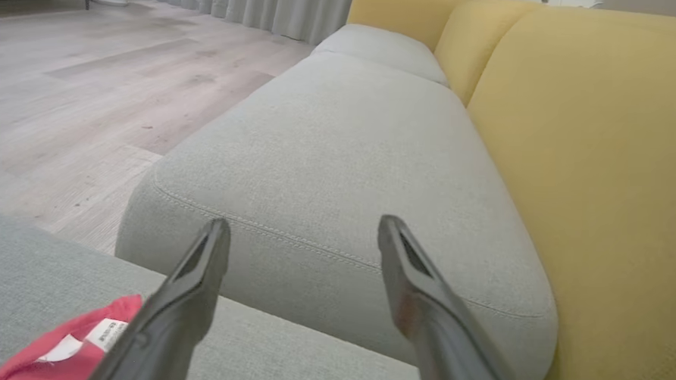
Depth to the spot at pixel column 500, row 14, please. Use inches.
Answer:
~53.7 inches.
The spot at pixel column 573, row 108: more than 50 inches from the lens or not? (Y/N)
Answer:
N.
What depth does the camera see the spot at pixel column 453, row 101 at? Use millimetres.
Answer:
~1186 millimetres.
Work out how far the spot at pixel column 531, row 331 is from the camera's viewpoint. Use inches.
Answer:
~17.2 inches.
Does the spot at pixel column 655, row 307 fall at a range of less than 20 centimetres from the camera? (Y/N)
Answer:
N.
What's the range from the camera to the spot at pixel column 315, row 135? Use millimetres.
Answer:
~597 millimetres.
